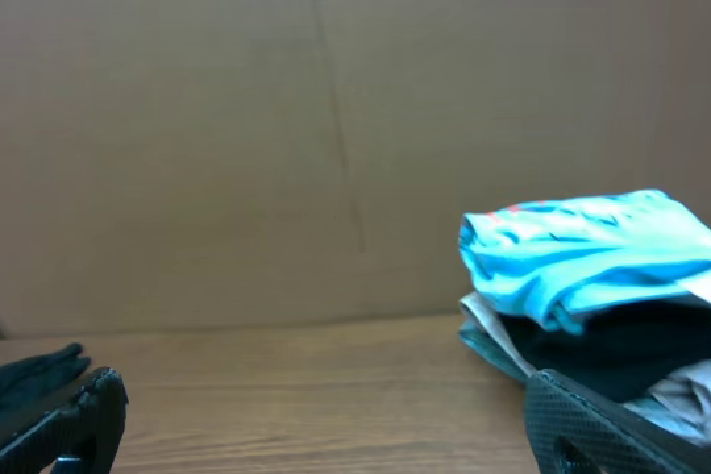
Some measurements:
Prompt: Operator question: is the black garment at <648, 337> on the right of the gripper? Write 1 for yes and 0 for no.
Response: 1

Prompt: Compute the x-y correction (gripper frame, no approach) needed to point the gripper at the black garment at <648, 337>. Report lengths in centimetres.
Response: 25.3 to the right; 13.9 down

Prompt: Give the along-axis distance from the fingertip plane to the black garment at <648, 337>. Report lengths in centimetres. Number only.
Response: 19.8

